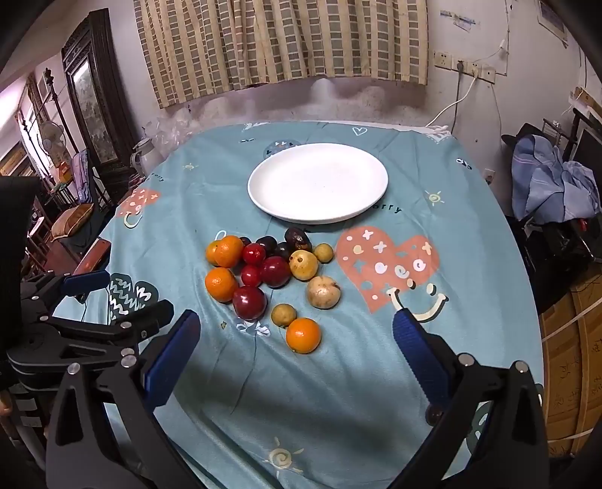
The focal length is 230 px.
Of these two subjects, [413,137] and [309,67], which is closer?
[413,137]

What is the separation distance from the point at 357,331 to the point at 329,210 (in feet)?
0.676

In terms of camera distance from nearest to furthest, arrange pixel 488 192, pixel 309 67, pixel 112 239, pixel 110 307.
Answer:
1. pixel 110 307
2. pixel 488 192
3. pixel 112 239
4. pixel 309 67

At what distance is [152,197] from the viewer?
1.604 ft

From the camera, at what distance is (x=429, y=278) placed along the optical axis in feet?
0.875

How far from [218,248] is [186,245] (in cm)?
11.9

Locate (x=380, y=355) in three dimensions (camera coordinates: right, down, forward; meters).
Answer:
(0.090, 0.119, 0.221)

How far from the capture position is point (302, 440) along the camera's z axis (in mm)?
171

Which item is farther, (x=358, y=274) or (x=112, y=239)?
(x=112, y=239)

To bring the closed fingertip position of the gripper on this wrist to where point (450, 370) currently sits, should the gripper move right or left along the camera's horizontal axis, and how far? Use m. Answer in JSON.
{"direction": "right", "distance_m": 0.052}

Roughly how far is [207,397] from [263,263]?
18.3 cm

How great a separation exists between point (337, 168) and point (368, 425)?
442mm

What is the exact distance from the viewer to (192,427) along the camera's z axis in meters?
0.179

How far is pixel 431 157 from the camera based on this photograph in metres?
0.441

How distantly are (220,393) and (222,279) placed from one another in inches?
5.50

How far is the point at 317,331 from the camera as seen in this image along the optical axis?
23.2cm

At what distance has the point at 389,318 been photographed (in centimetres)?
24.7

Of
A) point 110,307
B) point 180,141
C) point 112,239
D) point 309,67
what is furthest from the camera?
point 180,141

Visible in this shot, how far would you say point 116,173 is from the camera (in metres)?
1.304

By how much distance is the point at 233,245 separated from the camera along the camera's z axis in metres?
0.291

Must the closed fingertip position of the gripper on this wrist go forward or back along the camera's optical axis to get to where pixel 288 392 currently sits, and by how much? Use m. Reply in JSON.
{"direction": "forward", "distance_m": 0.080}

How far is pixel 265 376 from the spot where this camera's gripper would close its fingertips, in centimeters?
14.6

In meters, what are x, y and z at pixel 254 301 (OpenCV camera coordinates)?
(-0.051, 0.065, 0.261)

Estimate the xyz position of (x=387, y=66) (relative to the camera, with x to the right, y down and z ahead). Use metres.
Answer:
(0.350, -0.708, 0.654)

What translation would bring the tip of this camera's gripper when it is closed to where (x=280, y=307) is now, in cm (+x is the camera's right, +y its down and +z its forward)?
(-2.1, 3.4, 13.1)

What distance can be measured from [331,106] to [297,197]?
0.863 meters

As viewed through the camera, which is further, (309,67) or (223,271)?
(309,67)
